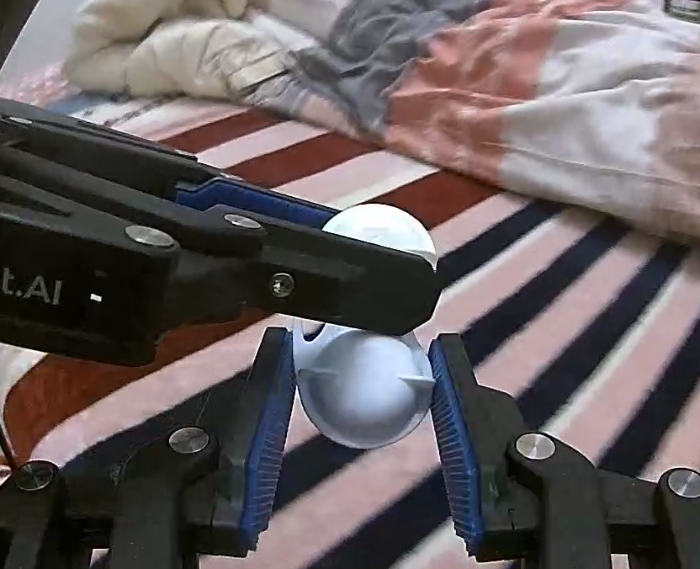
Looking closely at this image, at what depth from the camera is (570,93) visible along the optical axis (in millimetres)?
469

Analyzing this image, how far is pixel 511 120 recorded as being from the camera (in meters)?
0.493

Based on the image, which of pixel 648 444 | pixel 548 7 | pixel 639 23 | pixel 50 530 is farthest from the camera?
pixel 548 7

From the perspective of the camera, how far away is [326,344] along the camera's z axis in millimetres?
115

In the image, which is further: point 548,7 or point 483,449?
point 548,7

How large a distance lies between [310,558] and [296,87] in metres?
0.582

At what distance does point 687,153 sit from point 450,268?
0.819 feet

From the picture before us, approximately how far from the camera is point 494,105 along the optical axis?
51.1 centimetres

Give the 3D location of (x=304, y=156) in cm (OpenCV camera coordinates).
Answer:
(-5.1, -14.5, 57.6)

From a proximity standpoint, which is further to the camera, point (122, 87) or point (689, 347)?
point (122, 87)

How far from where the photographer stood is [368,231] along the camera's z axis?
0.404 ft

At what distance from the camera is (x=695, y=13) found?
184.9cm

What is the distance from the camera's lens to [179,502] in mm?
72

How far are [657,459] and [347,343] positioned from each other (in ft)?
0.908

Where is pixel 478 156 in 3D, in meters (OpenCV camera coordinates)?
(0.136, -0.133, 0.526)

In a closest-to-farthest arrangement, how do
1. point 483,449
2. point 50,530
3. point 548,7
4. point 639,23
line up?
point 50,530
point 483,449
point 639,23
point 548,7

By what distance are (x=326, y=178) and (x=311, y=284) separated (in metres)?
0.466

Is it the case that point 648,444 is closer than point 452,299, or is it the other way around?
point 648,444

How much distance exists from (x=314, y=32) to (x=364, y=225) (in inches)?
25.89

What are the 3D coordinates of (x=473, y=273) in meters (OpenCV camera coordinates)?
(0.103, -0.008, 0.425)

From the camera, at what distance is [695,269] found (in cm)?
41.7

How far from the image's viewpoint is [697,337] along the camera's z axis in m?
0.353
